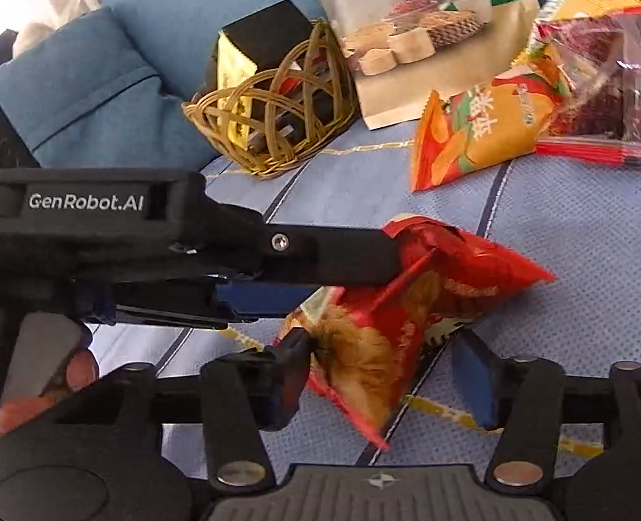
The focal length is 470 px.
I need to know if the blue cushion seen at (90, 76) is closer than 30 cm to the camera. -> no
Range to the surface at (601, 183) (centimetres)? -> 17.2
The surface at (380, 211) is how far from the camera (centimetres)? -> 25.7
Camera-wise, the surface at (63, 307) or the surface at (82, 506), which is closer? -> surface at (82, 506)
What's the distance to the surface at (242, 397) from the camera position (centimetres)? -> 8.2
